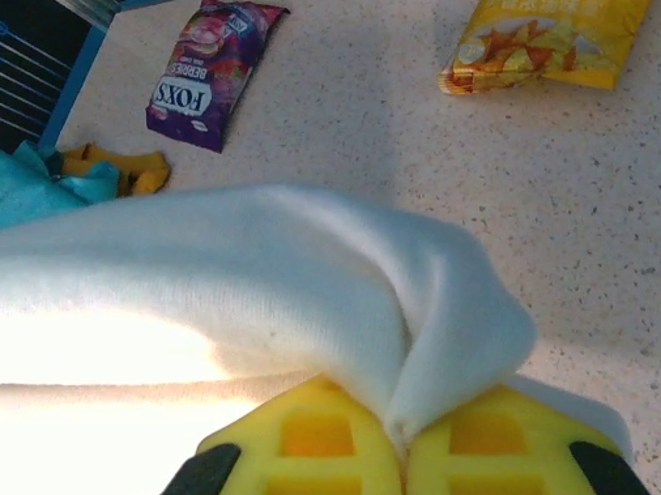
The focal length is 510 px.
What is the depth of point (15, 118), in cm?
68.1
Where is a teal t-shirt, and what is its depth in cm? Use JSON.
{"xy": [22, 192], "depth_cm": 50.0}
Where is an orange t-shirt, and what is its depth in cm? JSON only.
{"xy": [148, 174], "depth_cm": 49.9}
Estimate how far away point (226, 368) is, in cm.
9.4
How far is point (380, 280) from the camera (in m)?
0.087
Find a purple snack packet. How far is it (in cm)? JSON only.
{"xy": [210, 76], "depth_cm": 50.3}
